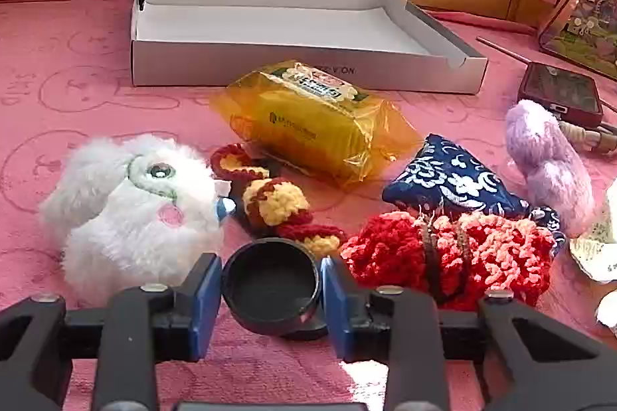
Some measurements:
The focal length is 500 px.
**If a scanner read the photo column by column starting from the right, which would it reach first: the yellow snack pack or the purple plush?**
The purple plush

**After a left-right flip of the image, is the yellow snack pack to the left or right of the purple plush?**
Right

